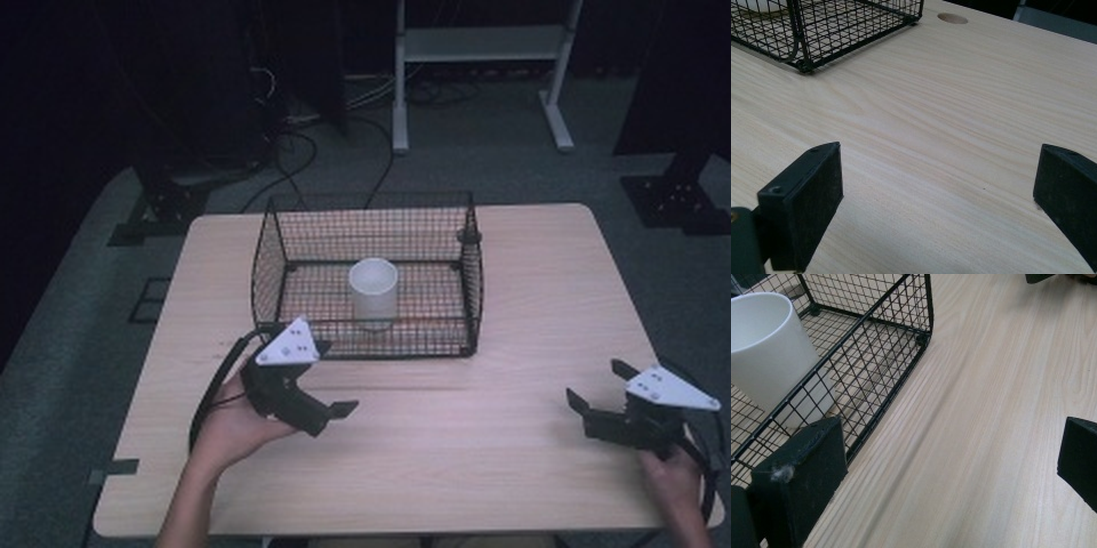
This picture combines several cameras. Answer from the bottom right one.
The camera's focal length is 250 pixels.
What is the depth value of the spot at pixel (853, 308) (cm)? roughly 37.7 cm
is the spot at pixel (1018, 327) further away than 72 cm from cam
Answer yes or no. no
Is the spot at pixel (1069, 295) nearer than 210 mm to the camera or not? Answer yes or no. no
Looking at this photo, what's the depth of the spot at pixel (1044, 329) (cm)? roughly 30.9 cm
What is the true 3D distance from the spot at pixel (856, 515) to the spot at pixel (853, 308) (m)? roughly 0.299 m
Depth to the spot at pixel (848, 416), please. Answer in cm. roughly 26.0 cm
